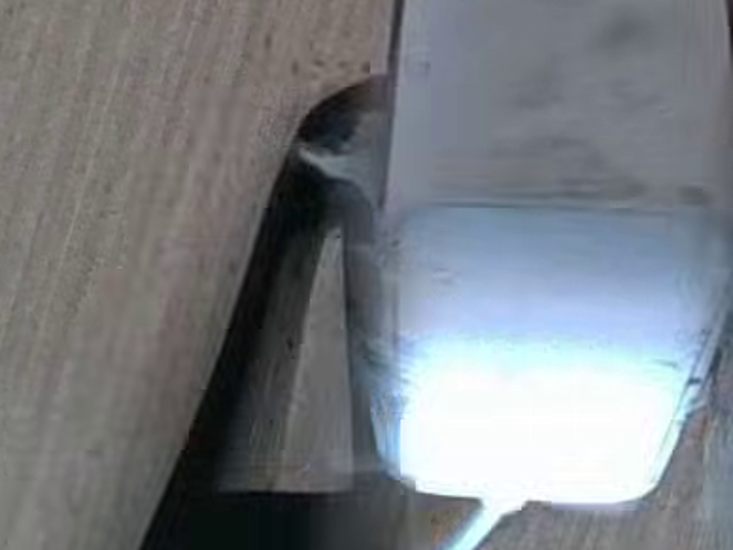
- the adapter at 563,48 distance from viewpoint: 94 millimeters
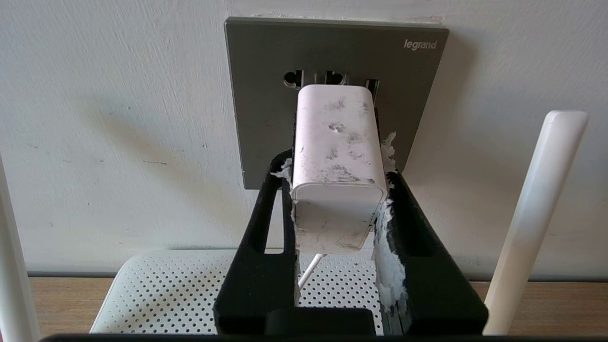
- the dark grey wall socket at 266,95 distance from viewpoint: 137 millimeters
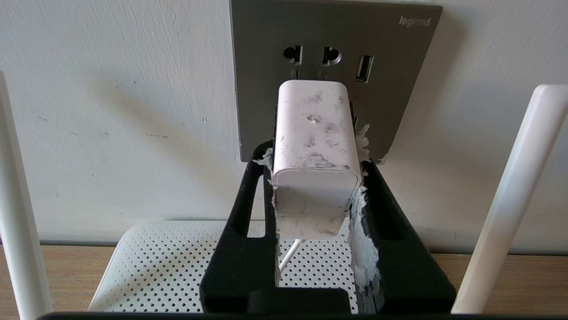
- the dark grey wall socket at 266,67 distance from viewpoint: 134 millimeters
